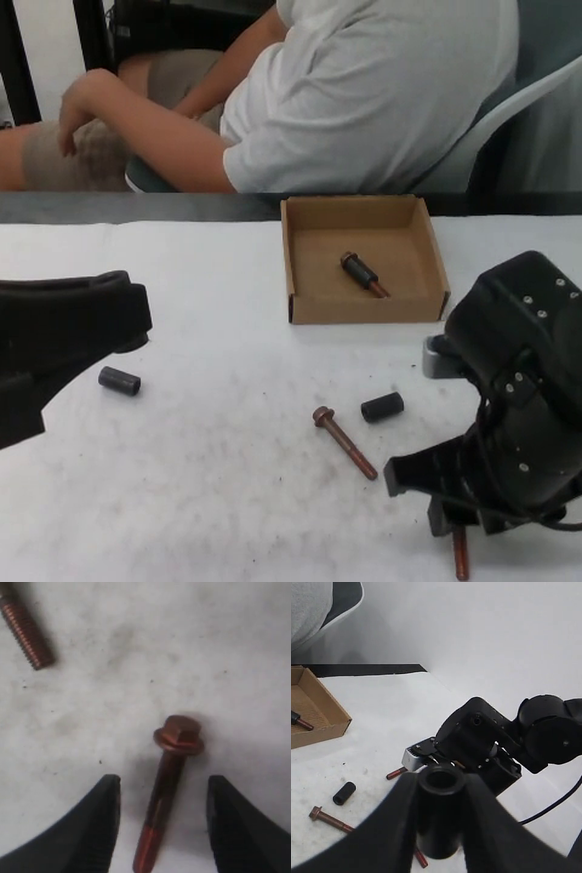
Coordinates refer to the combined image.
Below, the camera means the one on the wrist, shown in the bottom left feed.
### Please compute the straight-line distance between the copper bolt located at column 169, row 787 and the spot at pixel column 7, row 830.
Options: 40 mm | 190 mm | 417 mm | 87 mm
87 mm

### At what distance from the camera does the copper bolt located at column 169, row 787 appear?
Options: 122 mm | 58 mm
122 mm

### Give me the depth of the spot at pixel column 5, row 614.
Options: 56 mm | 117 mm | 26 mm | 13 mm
117 mm

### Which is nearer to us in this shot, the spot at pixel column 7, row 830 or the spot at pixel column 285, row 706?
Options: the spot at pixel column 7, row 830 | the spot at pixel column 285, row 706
the spot at pixel column 285, row 706

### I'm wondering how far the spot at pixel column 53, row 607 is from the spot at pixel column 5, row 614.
18 mm

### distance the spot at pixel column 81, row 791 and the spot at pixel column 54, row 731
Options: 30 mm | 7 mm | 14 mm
30 mm

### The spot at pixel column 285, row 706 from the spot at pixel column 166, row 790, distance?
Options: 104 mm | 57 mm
57 mm

